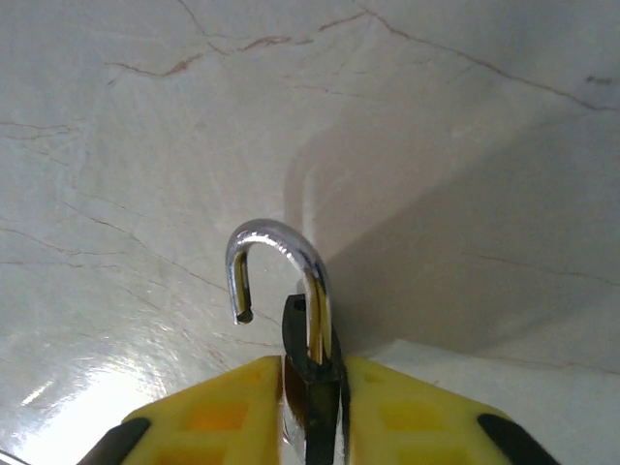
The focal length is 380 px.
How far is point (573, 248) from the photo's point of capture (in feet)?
0.252

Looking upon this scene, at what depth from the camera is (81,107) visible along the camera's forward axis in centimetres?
10.8

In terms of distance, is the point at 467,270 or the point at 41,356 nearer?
the point at 467,270

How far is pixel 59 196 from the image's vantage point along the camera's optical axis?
0.126m

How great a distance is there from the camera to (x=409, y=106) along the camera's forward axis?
7.7cm

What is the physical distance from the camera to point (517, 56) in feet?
0.221

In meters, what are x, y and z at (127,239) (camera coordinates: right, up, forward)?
(-0.058, -0.002, 0.123)

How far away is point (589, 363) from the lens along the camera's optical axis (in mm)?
85

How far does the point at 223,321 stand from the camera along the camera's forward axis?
123mm

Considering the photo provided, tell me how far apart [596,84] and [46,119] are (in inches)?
5.44

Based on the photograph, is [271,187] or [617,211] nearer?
[617,211]

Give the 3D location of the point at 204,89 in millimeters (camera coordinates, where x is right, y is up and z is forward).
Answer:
(-24, 35, 92)

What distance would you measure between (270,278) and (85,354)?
107mm

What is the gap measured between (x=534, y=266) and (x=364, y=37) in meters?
0.060

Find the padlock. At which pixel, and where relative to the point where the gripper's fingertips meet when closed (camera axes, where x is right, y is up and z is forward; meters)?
(311, 383), offset (0.000, 0.005, -0.016)

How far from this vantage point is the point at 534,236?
7.9 centimetres

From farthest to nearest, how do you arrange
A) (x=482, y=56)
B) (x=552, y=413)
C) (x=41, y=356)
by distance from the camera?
(x=41, y=356)
(x=552, y=413)
(x=482, y=56)
